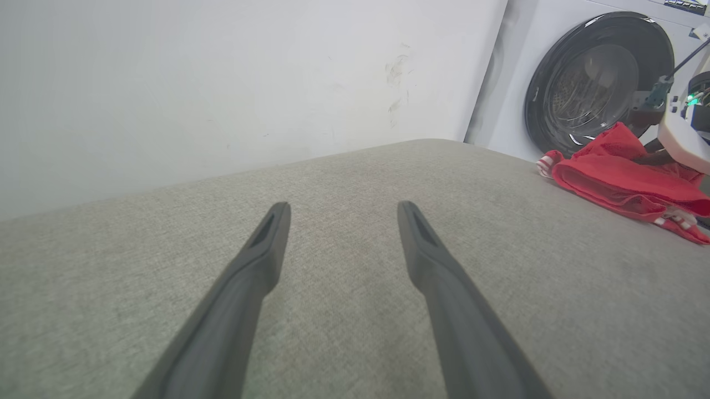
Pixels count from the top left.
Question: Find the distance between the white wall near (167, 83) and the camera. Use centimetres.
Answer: The camera is 37.1 cm from the white wall near (167, 83).

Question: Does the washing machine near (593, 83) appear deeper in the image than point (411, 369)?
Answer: yep

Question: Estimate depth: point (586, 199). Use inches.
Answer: Roughly 13.3 in.

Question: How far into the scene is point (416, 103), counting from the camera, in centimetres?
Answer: Around 80.6 cm.

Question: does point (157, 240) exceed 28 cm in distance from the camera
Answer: nope

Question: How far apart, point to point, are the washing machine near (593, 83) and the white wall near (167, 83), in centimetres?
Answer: It comes to 106.0 cm.

